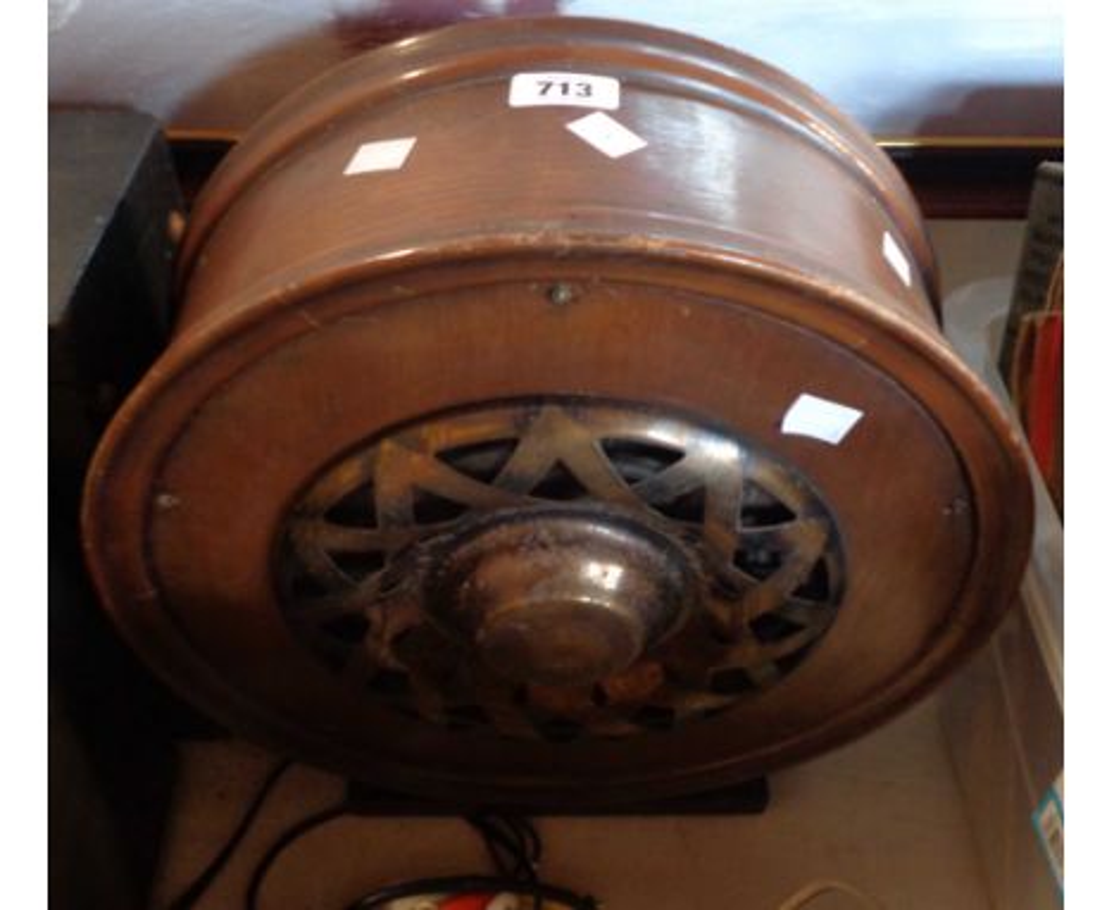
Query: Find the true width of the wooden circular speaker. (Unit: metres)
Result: 0.34
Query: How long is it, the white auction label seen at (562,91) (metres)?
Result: 0.04
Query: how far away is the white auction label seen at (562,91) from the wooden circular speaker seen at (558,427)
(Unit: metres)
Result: 0.13
